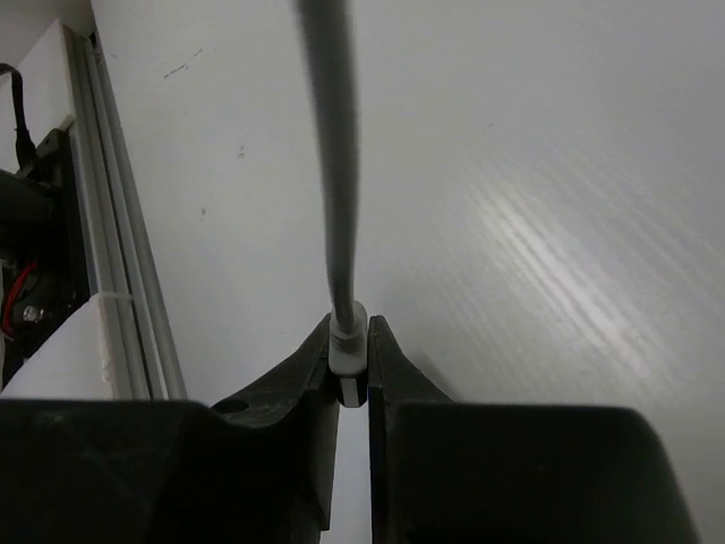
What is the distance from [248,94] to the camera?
0.877ft

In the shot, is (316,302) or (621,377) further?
(316,302)

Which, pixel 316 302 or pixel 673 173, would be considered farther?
pixel 316 302

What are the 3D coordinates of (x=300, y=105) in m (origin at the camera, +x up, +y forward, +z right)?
(0.087, 0.239, -0.039)

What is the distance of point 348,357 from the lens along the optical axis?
0.348 ft

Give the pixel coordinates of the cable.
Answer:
[331,136]

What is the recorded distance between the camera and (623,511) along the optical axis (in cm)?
2.9

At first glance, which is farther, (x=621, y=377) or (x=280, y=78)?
(x=280, y=78)

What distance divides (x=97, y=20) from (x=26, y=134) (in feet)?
0.50

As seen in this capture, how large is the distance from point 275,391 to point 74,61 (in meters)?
0.51

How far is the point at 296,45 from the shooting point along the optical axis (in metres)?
0.26

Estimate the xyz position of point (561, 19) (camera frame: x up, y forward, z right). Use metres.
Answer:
(0.098, 0.173, 0.074)

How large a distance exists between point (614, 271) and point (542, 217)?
30mm

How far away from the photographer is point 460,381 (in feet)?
0.49

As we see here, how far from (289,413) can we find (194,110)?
279mm

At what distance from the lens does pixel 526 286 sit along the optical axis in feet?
0.49

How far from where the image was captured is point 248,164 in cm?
24.6

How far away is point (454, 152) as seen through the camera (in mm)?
179
